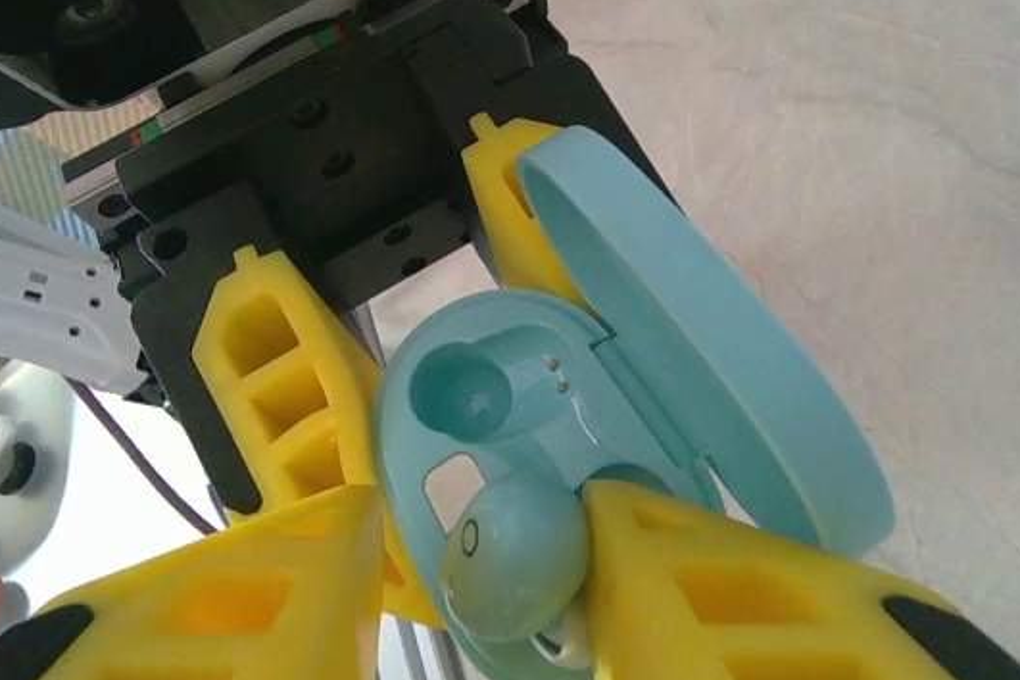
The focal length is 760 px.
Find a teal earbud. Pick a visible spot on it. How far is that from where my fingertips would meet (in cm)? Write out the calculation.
Where the fingertips would meet: at (481, 523), depth ~ 9.3 cm
Teal earbud: at (519, 542), depth ~ 8.0 cm
Ahead = object depth - fingertip depth = 8.0 - 9.3 = -1.3 cm
Right of the fingertips ~ 0.4 cm
Down from the fingertips ~ -0.3 cm
Total distance = sqrt(ahead**2 + right**2 + down**2) = sqrt((-1.3)**2 + 0.4**2 + (-0.3)**2) = 1.4 cm
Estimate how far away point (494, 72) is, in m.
0.125
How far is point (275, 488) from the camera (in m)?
0.107
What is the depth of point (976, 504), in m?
0.310
